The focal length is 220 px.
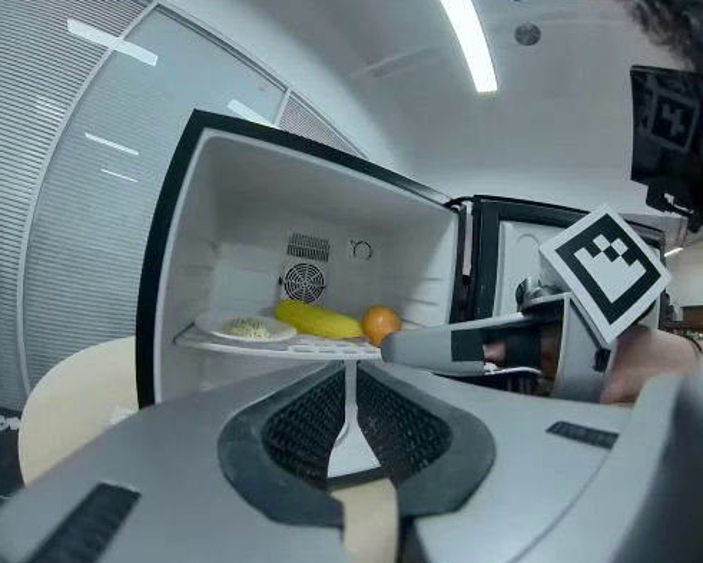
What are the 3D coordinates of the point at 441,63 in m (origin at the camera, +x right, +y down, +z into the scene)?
(0.967, -2.246, 1.496)

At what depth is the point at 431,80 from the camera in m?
1.757

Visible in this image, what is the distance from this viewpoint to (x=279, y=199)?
340mm

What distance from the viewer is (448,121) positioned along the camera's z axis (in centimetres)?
236.7

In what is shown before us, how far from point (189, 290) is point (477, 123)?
11.183 feet

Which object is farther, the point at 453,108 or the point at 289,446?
the point at 453,108

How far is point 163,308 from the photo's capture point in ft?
0.574

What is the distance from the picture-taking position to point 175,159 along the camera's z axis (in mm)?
163

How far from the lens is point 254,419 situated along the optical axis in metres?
0.064

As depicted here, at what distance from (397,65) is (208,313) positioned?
267.6 cm

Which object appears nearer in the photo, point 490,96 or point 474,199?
point 474,199

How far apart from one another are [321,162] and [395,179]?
10.5 cm

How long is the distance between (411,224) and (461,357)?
31.5 centimetres

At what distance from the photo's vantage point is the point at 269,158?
0.713 ft

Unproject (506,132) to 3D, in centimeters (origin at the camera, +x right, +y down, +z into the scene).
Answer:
(193.4, -178.0, 194.5)

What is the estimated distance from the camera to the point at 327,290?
0.455 meters

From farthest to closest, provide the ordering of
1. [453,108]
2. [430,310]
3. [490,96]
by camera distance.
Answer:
[453,108] → [490,96] → [430,310]

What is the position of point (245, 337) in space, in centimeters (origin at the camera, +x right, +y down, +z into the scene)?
(-13.3, 7.3, 25.7)

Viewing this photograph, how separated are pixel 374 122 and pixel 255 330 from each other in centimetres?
258.7

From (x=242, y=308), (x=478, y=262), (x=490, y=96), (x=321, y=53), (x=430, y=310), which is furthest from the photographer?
(x=490, y=96)

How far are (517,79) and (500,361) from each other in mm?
3080

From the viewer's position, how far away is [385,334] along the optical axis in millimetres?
346

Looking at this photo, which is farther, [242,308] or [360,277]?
[360,277]
